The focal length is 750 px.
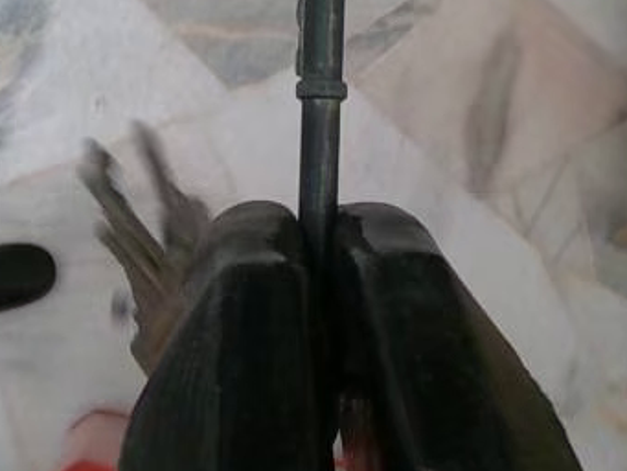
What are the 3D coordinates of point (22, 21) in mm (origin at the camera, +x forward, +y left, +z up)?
(856, 347, 255)

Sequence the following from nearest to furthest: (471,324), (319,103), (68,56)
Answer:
(471,324) → (319,103) → (68,56)

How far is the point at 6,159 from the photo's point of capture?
805 mm

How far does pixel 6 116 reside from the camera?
2.687ft

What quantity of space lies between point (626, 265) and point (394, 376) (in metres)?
0.95

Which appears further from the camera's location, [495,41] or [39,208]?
[495,41]

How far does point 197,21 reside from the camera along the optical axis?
901 millimetres

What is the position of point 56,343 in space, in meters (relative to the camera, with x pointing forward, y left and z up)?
(0.758, 0.264, -0.109)

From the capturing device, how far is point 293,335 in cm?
6.3

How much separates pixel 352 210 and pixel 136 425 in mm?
36

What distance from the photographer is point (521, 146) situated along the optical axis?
94.2cm

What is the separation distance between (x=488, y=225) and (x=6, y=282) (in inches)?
21.62

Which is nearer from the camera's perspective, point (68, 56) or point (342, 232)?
point (342, 232)

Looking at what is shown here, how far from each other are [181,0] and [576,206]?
1.833 feet

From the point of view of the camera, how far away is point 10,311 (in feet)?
2.49

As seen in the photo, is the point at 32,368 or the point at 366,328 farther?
the point at 32,368

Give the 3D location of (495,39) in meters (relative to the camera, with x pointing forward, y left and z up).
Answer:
(0.977, -0.242, 0.261)

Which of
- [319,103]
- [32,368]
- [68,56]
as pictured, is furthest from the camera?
[68,56]

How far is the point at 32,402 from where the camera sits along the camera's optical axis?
0.74 metres

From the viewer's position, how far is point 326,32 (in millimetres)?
94

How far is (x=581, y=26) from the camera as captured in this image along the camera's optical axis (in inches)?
39.74

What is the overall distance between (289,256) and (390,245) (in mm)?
12

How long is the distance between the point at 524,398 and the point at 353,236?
0.03 metres
